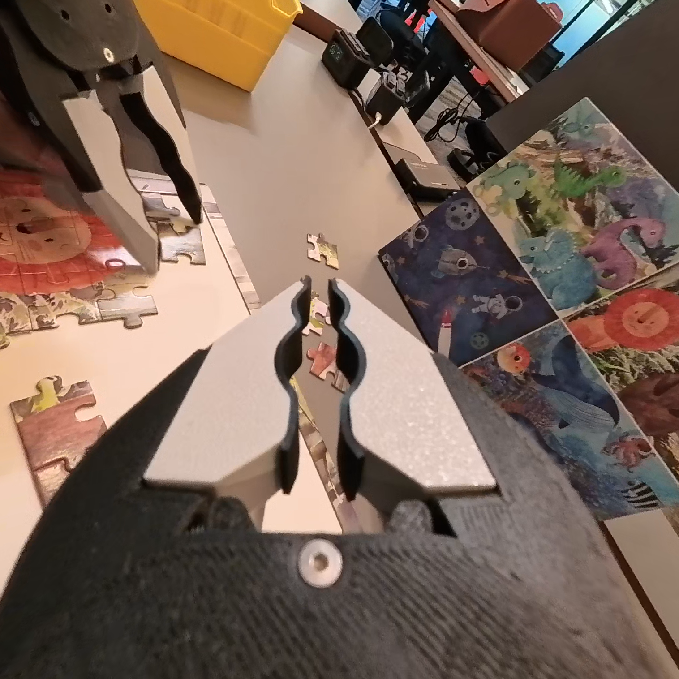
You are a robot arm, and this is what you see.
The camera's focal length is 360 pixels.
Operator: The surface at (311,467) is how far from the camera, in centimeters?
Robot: The camera is 23.7 cm from the surface at (311,467).
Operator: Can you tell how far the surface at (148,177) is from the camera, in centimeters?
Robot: Maybe 26.5 cm.
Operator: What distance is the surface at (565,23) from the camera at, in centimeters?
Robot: That's 454.8 cm.
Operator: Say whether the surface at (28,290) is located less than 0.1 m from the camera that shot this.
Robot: No.
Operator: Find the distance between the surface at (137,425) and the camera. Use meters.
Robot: Roughly 0.074 m.
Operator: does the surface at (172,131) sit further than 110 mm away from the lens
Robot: Yes.
